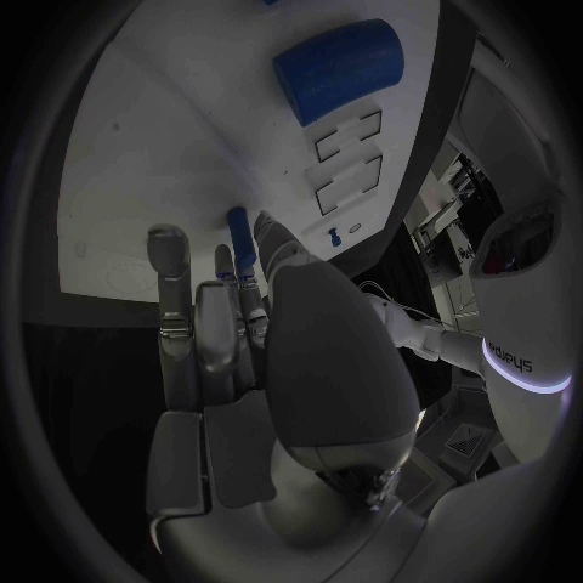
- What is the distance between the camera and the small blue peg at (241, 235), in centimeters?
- about 11.7cm
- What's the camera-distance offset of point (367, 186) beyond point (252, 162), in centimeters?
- about 3.9cm
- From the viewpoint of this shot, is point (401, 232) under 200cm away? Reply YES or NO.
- YES
